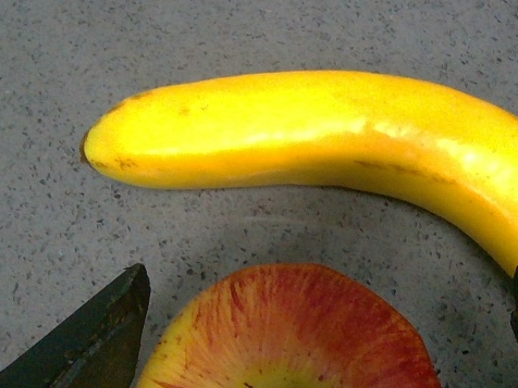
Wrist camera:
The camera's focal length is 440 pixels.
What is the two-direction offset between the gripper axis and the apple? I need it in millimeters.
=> 7 mm to the left; 2 mm down
